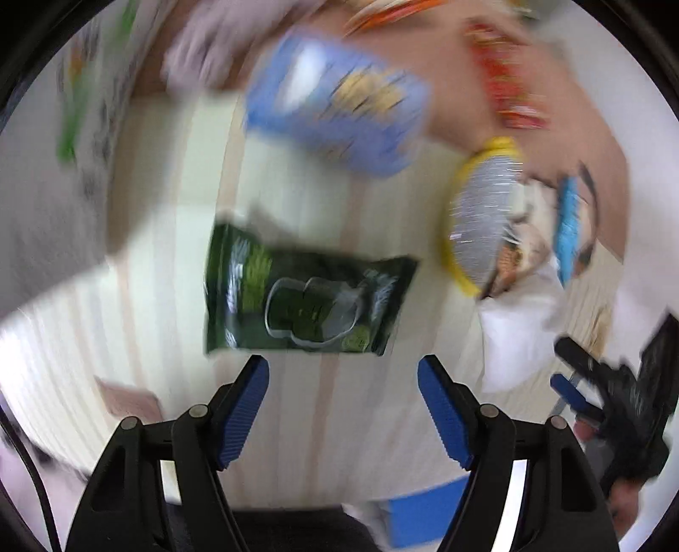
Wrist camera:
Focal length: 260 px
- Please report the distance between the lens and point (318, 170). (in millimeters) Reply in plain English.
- Point (318, 170) appears at a camera distance of 133 millimeters.
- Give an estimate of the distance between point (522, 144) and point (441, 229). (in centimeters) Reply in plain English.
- A straight line from point (522, 144) to point (441, 229) would be 12.0 centimeters long.
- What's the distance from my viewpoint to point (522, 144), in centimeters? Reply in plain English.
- Point (522, 144) has a depth from the camera of 15.6 centimeters.
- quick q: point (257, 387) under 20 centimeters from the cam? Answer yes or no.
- Yes
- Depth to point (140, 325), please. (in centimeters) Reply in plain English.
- The distance between the lens and point (140, 325) is 13.2 centimeters.
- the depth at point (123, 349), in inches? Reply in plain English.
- The z-distance from the camera to point (123, 349) is 5.2 inches.
